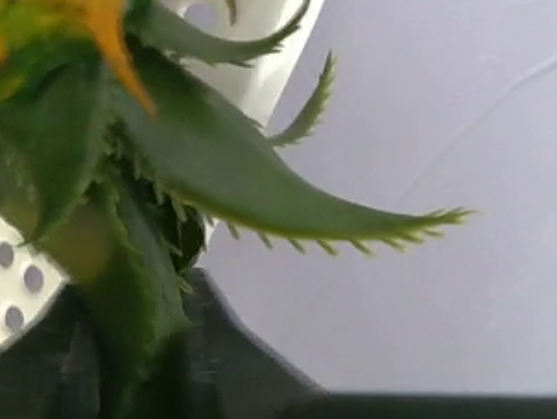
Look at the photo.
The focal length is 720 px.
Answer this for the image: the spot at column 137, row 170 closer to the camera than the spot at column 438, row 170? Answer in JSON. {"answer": true}
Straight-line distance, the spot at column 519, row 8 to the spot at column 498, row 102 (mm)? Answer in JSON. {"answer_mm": 27}
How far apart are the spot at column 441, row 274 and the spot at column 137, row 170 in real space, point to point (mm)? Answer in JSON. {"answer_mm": 99}
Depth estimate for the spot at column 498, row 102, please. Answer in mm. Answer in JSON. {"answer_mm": 185}
